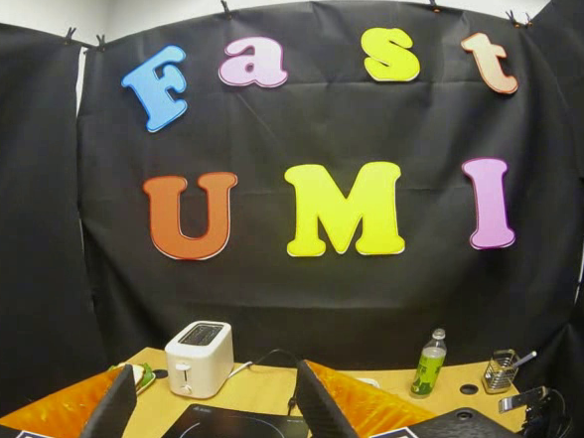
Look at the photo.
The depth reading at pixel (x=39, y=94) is 79.7 cm.
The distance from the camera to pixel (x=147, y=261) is 98.9 cm.
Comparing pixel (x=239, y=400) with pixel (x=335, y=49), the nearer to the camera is pixel (x=239, y=400).
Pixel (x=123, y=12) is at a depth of 115.9 cm.
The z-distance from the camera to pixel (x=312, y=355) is 94.4 cm.
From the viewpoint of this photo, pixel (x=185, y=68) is 96.9 cm away.
